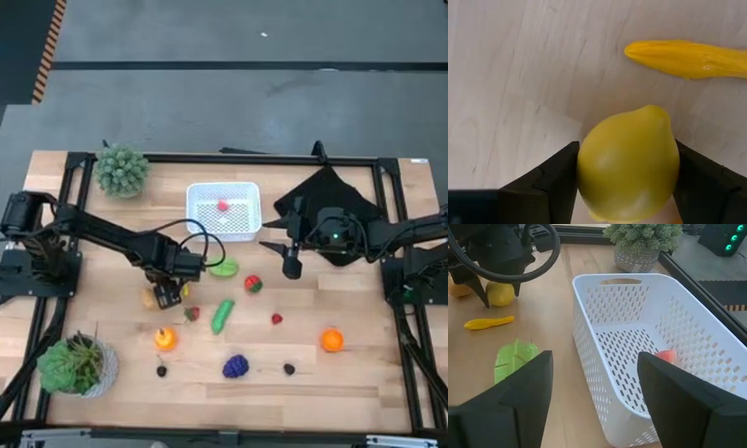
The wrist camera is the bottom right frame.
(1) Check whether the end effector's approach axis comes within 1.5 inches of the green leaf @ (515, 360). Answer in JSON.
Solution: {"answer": false}
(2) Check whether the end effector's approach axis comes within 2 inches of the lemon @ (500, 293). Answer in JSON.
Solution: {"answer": false}
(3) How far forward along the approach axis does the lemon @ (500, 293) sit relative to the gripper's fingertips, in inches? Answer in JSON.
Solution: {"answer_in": 9.6}
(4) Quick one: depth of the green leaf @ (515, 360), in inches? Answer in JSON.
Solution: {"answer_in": 9.4}
